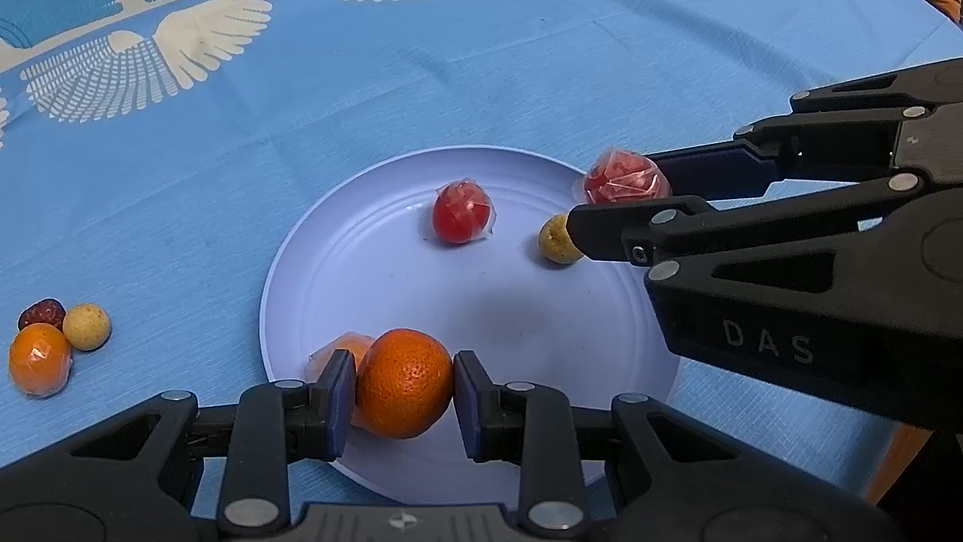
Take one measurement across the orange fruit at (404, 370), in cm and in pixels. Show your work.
Real size ≈ 3.4 cm
Edges: (404, 329), (404, 437)
Apparent size = 437 − 329 = 108 px
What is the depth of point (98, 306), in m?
0.253
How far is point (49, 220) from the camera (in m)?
0.317
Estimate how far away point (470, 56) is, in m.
0.405
